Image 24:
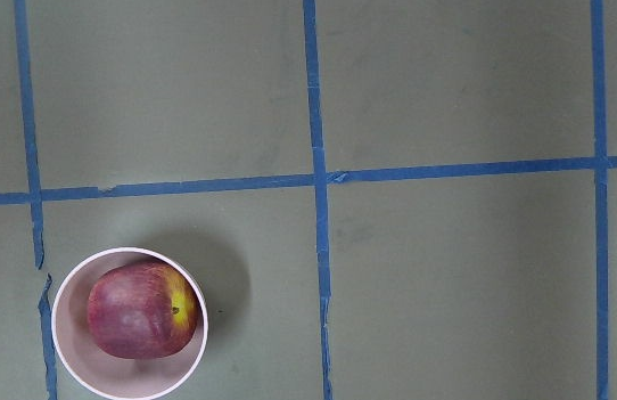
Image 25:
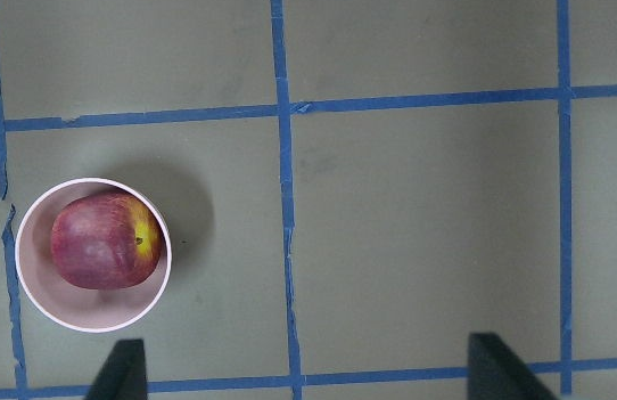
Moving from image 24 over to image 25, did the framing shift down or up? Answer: down
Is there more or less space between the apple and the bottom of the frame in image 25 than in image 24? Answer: more
